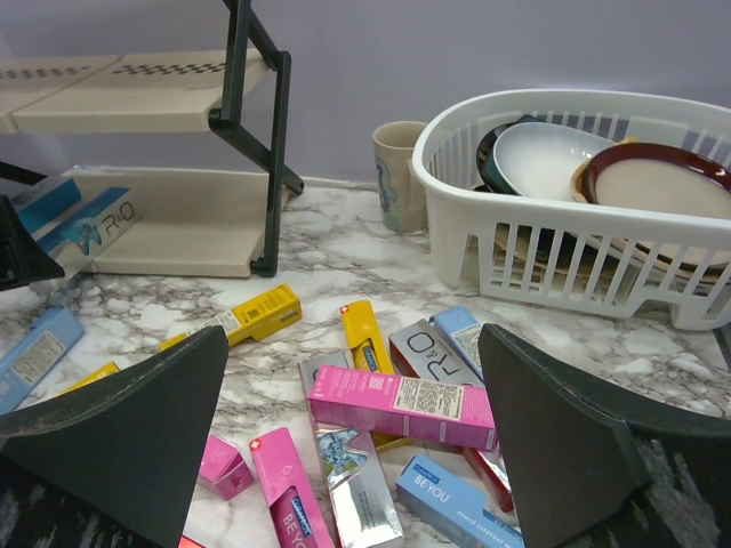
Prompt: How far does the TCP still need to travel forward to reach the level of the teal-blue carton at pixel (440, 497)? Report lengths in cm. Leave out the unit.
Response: 1.0

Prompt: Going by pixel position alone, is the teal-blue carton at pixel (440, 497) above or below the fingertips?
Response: below

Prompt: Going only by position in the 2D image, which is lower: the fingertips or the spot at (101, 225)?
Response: the fingertips

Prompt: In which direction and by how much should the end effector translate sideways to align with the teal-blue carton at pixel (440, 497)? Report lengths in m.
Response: right by 0.062

